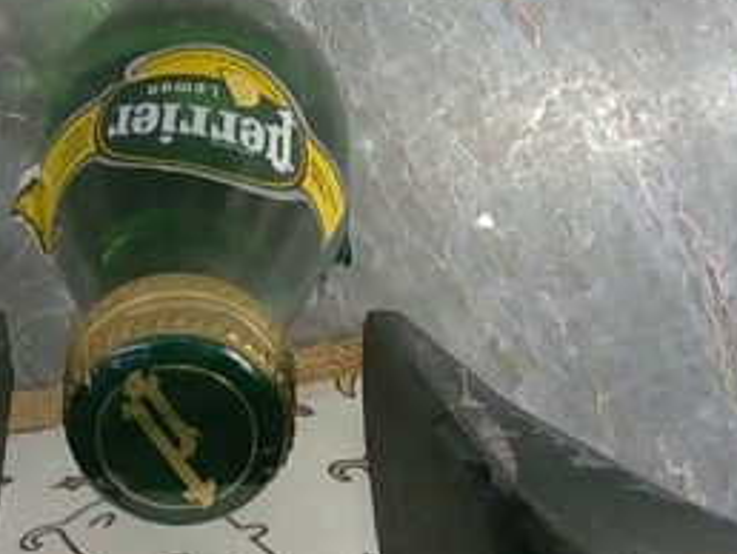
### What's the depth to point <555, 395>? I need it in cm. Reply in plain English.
As far as I can tell, point <555, 395> is 34.4 centimeters from the camera.

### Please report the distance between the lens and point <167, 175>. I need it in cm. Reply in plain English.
The camera is separated from point <167, 175> by 16.5 centimeters.

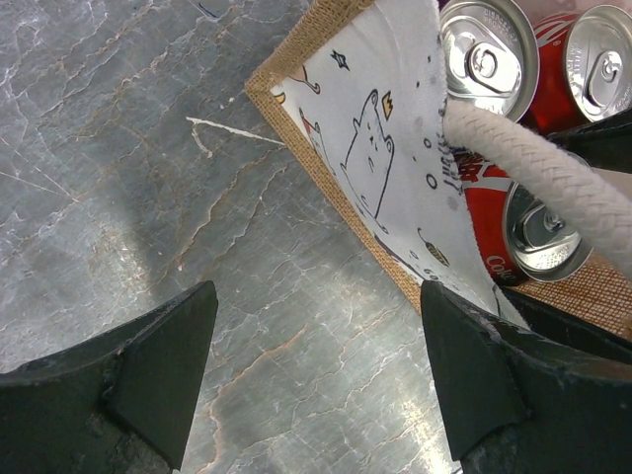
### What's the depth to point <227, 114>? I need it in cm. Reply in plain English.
As far as I can tell, point <227, 114> is 22.6 centimeters from the camera.

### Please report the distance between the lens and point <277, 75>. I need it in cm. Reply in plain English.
The camera is separated from point <277, 75> by 20.8 centimeters.

